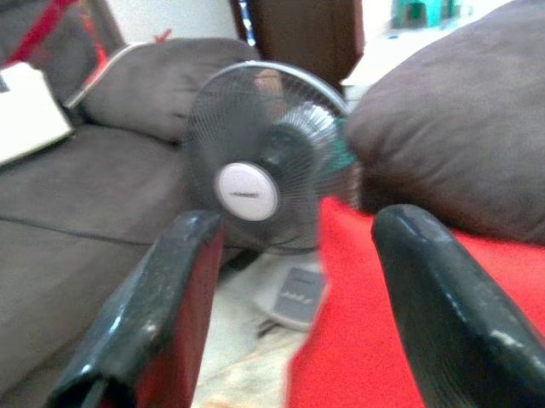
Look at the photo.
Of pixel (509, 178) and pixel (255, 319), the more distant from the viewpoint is pixel (255, 319).
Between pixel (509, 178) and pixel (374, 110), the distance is 13.7 cm.
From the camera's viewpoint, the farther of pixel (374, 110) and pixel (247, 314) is pixel (247, 314).
